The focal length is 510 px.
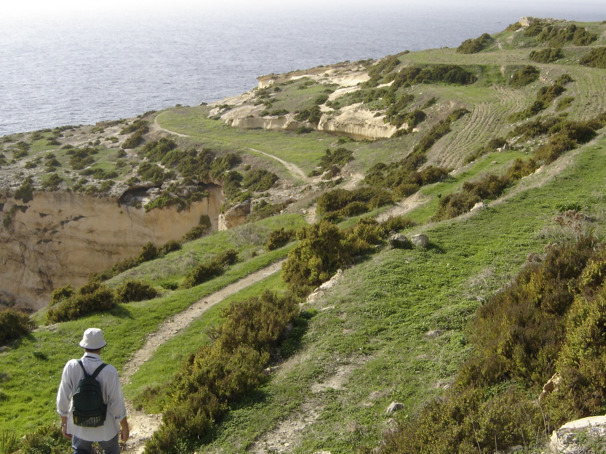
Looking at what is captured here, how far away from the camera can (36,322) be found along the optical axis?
18.5m

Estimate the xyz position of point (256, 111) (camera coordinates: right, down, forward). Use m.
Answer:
(-5.08, -12.58, 56.02)

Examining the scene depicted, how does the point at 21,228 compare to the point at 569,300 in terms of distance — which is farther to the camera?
the point at 21,228

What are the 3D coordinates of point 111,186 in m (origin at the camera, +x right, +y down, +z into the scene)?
(-15.66, -3.28, 41.94)

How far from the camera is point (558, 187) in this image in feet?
56.9

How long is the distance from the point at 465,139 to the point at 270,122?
2463cm

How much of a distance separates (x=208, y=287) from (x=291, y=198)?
15693 millimetres

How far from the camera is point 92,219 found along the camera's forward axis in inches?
1626

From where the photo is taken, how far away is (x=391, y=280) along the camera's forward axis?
502 inches

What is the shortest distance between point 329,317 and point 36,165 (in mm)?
44575

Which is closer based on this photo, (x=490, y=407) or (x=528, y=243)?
(x=490, y=407)

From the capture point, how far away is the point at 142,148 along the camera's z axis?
51.4 meters

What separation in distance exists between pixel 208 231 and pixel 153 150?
1614 cm

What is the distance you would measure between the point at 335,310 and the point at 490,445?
615 cm

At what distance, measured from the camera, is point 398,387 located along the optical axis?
8.45m

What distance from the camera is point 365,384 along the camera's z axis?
8854 mm

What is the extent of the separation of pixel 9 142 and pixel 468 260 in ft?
185

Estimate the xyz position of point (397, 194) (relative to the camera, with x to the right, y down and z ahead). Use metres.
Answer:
(4.39, -1.50, 23.85)

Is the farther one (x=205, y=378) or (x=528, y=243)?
(x=528, y=243)

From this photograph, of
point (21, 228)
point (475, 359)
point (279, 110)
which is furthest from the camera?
point (279, 110)

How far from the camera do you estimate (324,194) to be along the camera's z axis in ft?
85.4

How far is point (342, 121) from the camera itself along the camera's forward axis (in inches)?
1799

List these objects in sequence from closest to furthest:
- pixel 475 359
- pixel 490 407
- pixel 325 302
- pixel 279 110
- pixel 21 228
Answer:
pixel 490 407
pixel 475 359
pixel 325 302
pixel 21 228
pixel 279 110
